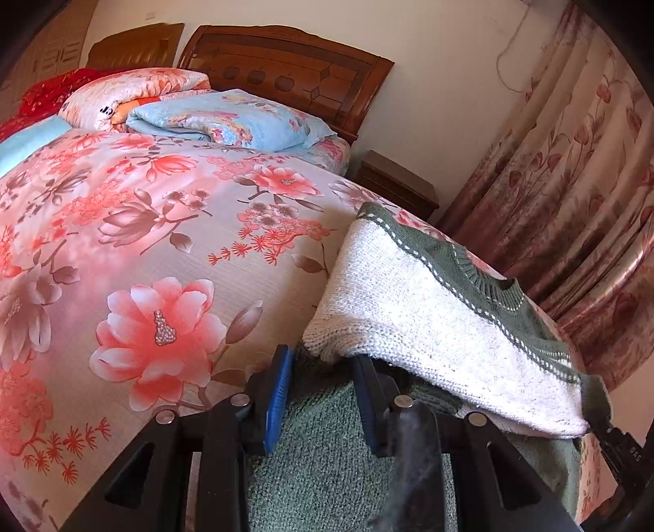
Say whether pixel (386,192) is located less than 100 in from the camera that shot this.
Yes.
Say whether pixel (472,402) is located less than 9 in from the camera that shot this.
Yes.
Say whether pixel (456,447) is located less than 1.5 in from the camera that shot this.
No.
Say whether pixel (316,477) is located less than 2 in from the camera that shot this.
No.
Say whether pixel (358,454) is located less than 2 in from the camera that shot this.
No.
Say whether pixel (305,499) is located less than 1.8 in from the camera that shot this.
No.
